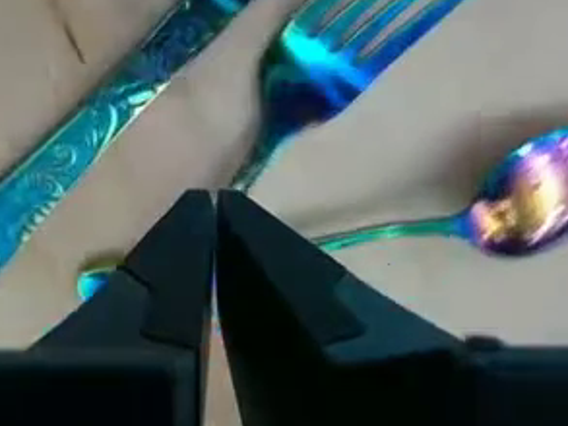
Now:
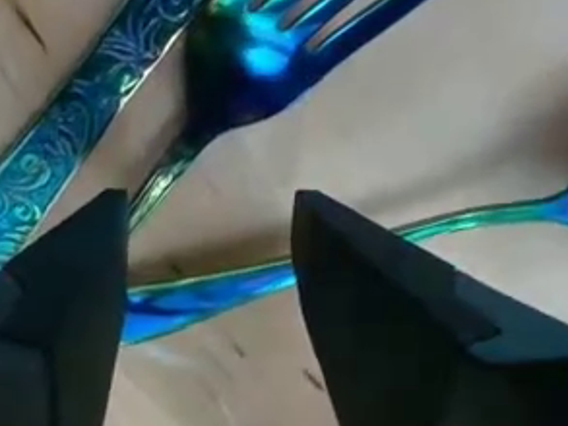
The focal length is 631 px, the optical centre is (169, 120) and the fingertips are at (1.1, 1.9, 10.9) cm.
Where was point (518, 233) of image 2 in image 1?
[426, 244]
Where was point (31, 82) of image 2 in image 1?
[68, 87]
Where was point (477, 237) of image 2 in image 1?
[395, 244]
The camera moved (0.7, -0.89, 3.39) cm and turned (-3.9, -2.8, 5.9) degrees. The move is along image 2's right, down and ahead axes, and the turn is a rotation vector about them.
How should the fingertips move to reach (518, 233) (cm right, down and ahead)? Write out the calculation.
Same point in image 1: (426, 244)
Lens distortion: small
Without the rotation = (426, 244) rotated by (3.9, 2.8, -5.9) degrees = (469, 173)
Disparity in y = 173 - 233 = -60 px
Pixels from centre = 173 - 120 = 53 px
Depth = (focal length × move down - pixels from centre × move ahead) / disparity = (631 × (-0.89) - 53 × 3.39) / (-60) = (-561.59 - 179.67) / (-60) = -741.26 / (-60) = 12.4 cm
Right of the camera = (x - centre x) × depth / focal length = (518 - 169) × 12.4 / 631 = 6.9 cm
Down from the camera = (y - centre y) × depth / focal length = (233 - 120) × 12.4 / 631 = 2.2 cm
Offset = (right, down, depth) - fingertips = (6.9, 2.2, 12.4) - (1.1, 1.9, 10.9) = (5.8, 0.3, 1.5) cm
Is that point where the fingertips would close? no
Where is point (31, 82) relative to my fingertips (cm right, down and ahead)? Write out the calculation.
Same point in image 1: (68, 87)
Lens distortion: small
Without the rotation = (68, 87) rotated by (3.9, 2.8, -5.9) degrees = (94, 53)
Disparity in x = 94 - 31 = 63 px
Pixels from centre = 94 - 169 = -75 px
Depth = (focal length × move right - pixels from centre × move ahead) / disparity = (631 × 0.7 - (-75) × 3.39) / 63 = (441.7 - (-254.25)) / 63 = 695.95 / 63 = 11.0 cm
Right of the camera = (x - centre x) × depth / focal length = (31 - 169) × 11.0 / 631 = -2.4 cm
Down from the camera = (y - centre y) × depth / focal length = (82 - 120) × 11.0 / 631 = -0.7 cm
Offset = (right, down, depth) - fingertips = (-2.4, -0.7, 11.0) - (1.1, 1.9, 10.9) = (-3.5, -2.6, 0.1) cm
Is that point where the fingertips would close? no
